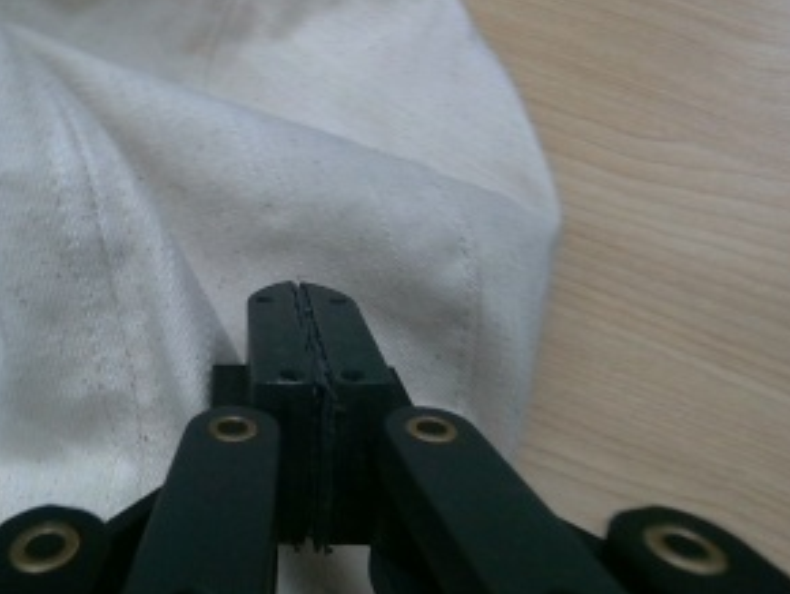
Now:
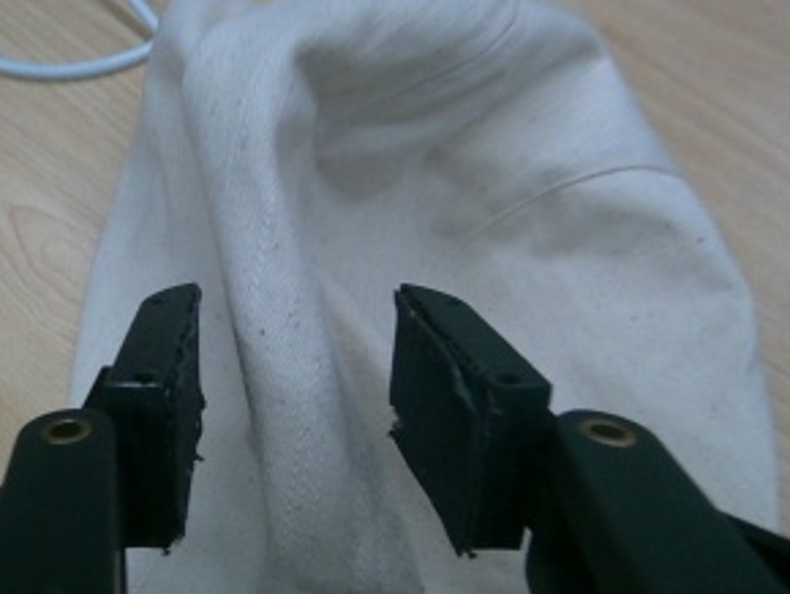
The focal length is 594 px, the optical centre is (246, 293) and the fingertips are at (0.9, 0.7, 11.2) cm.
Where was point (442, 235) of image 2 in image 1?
[188, 51]
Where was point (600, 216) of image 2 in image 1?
out of view
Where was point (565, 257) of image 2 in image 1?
[298, 28]
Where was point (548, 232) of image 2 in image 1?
[274, 10]
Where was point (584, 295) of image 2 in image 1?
[326, 51]
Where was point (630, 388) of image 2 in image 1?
[386, 96]
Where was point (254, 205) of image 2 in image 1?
out of view
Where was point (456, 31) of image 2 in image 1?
out of view
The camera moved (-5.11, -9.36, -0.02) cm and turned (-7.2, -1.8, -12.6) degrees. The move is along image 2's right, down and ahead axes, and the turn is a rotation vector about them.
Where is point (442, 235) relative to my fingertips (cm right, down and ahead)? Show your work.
Same point in image 1: (188, 51)
Lens distortion: small
With the camera's turn undone = (188, 51) rotated by (7.2, 1.8, 12.6) degrees = (270, -46)
Shift in y = -46 - 235 = -281 px
Pixels from centre = -46 - 293 = -339 px
Depth = (focal length * move down - pixels from centre * move ahead) / shift = (594 * (-9.36) - (-339) * (-0.02)) / (-281) = (-5559.84 - 6.78) / (-281) = -5566.62 / (-281) = 19.8 cm
Right of the camera = (x - centre x) * depth / focal length = (442 - 246) * 19.8 / 594 = 6.5 cm
Down from the camera = (y - centre y) * depth / focal length = (235 - 293) * 19.8 / 594 = -1.9 cm
Offset = (right, down, depth) - fingertips = (6.5, -1.9, 19.8) - (0.9, 0.7, 11.2) = (5.6, -2.6, 8.6) cm
Is that point where the fingertips would close? no
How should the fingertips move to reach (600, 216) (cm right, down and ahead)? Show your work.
Same point in image 1: out of view, so can't triangulate
Depth by eye: about 17.6 cm
Right of the camera = (x - centre x) * depth / focal length = (600 - 246) * 17.6 / 594 = 10.5 cm
Down from the camera = (y - centre y) * depth / focal length = (216 - 293) * 17.6 / 594 = -2.3 cm
Offset = (right, down, depth) - fingertips = (10.5, -2.3, 17.6) - (0.9, 0.7, 11.2) = (9.6, -3.0, 6.4) cm
Is that point where the fingertips would close? no
